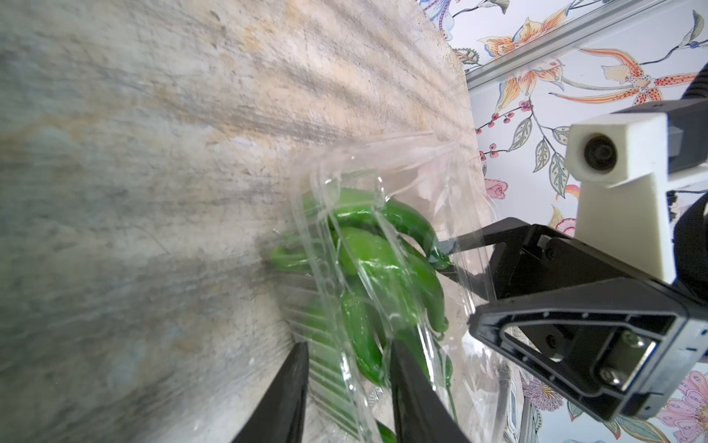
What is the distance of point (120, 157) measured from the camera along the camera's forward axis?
0.087 metres

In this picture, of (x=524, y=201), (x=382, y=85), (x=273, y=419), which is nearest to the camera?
(x=273, y=419)

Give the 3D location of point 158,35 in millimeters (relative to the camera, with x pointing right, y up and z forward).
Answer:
(-78, 69, 101)

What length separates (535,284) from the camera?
6.95 inches

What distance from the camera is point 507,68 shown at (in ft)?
1.847

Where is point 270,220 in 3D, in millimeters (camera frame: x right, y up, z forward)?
(-42, -2, 129)

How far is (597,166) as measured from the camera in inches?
5.26

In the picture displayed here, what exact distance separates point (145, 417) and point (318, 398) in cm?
7.2

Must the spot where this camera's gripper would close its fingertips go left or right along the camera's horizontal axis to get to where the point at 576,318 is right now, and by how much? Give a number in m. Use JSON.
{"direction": "right", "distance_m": 0.102}

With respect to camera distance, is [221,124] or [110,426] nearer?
[110,426]

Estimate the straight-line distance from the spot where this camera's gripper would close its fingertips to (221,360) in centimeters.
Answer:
5.4

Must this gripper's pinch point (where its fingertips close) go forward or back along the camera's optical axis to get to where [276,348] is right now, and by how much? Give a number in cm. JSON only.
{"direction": "forward", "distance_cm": 2.6}

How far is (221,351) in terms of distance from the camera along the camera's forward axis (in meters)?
0.103

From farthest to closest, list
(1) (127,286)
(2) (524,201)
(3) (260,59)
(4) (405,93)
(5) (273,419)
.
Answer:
(2) (524,201) > (4) (405,93) > (3) (260,59) > (1) (127,286) > (5) (273,419)

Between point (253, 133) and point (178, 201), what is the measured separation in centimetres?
4.9

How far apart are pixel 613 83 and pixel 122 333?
756mm

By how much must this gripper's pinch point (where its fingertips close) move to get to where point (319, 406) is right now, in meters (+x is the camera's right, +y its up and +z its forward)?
(-0.016, -0.043, 0.035)

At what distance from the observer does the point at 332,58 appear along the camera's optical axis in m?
0.188

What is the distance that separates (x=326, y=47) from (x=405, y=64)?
0.154 m

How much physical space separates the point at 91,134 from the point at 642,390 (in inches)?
9.47

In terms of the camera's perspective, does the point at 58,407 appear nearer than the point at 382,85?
Yes

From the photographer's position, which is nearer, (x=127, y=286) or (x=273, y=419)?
(x=273, y=419)

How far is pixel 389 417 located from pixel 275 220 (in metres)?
0.151

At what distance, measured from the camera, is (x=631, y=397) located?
113mm

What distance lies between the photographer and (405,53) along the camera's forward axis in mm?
302

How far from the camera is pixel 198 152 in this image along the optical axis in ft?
0.350

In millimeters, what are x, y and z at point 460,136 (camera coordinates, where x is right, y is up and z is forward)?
(198, 134, 448)
